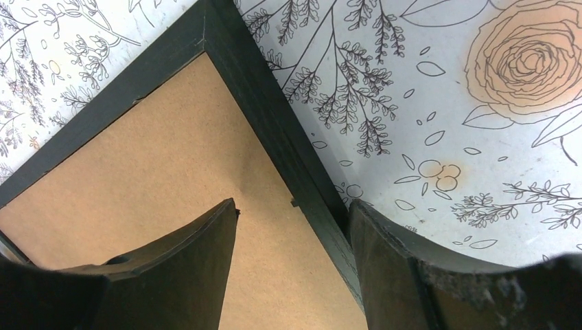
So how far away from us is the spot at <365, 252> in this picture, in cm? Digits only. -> 11.5
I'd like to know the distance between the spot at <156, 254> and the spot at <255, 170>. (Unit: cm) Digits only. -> 8.2
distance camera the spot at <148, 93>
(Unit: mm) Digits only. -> 160
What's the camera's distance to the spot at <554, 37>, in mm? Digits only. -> 91
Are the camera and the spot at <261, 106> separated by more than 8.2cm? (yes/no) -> Yes
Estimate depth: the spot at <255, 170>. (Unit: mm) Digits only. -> 157
